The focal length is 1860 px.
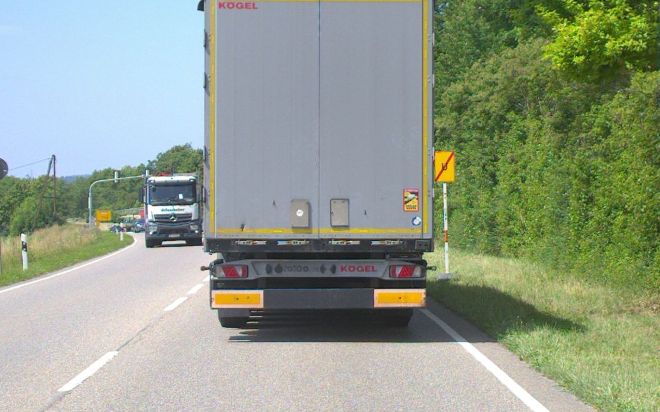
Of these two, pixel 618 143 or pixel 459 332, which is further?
pixel 618 143

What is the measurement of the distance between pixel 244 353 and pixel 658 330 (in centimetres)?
571

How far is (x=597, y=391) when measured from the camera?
1503 centimetres

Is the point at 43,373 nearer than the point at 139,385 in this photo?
No

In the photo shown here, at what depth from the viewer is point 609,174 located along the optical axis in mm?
36550

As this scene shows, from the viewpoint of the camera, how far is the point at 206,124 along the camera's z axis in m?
19.8

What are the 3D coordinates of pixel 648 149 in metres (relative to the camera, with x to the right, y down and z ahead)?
(5.66, -1.00, 33.08)

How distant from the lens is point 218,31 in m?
19.4

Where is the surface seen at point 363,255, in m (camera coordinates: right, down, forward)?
(0.43, 0.62, 23.40)

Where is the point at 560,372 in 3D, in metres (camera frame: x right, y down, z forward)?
(2.09, 1.50, 16.89)

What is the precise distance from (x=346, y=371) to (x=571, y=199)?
22.7m

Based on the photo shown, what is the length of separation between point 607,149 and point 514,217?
461 inches

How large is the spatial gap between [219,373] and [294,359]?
1622 mm

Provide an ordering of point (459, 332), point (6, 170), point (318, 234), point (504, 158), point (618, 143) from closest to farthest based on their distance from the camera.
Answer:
point (318, 234), point (459, 332), point (618, 143), point (6, 170), point (504, 158)

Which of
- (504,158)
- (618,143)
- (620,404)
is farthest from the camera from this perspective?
(504,158)

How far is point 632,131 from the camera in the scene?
34109 millimetres

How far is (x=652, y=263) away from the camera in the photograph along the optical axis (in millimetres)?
29916

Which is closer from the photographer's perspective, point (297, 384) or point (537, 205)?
point (297, 384)

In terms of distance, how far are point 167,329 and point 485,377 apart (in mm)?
6774

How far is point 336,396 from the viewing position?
15.0 meters

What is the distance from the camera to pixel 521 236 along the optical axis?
46.0m

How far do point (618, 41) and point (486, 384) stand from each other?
20.7 meters

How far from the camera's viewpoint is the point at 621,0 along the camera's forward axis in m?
38.9
